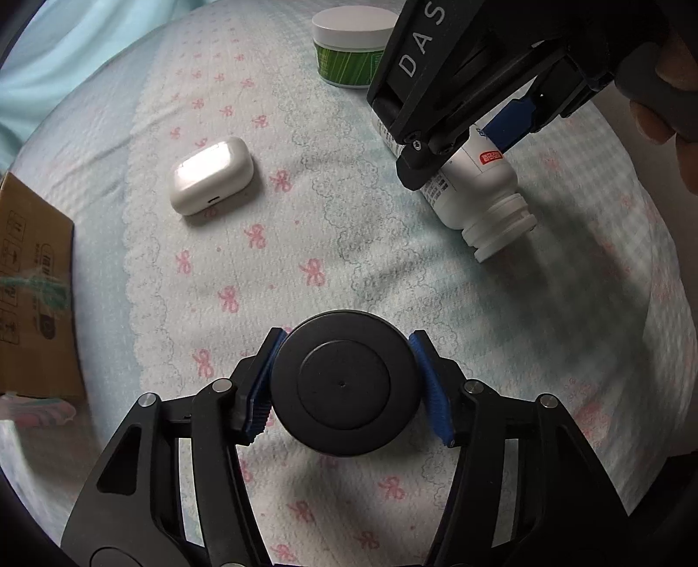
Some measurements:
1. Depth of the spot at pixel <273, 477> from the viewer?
roughly 3.9 inches
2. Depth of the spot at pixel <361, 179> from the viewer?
roughly 5.9 inches
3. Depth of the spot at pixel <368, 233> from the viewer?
roughly 5.5 inches
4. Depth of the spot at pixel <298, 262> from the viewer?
roughly 5.4 inches
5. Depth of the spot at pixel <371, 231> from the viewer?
roughly 5.5 inches
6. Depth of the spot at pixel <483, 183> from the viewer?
roughly 4.1 inches
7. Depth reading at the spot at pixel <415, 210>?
roughly 5.7 inches
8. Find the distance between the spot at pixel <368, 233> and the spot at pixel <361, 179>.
roughly 1.4 inches
